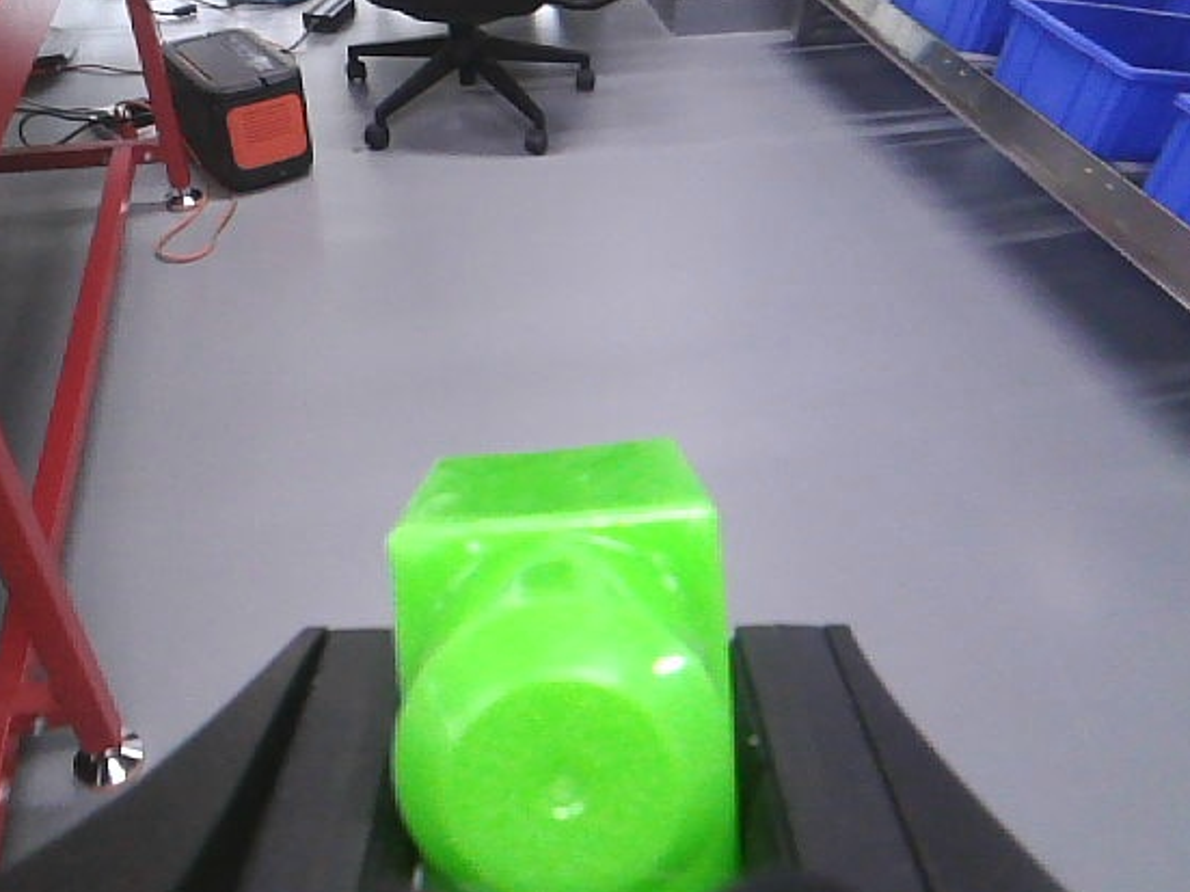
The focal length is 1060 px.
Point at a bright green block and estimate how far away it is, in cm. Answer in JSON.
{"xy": [566, 780], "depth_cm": 8.5}
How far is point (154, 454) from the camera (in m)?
1.714
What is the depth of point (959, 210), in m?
2.356
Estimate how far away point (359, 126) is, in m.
2.593
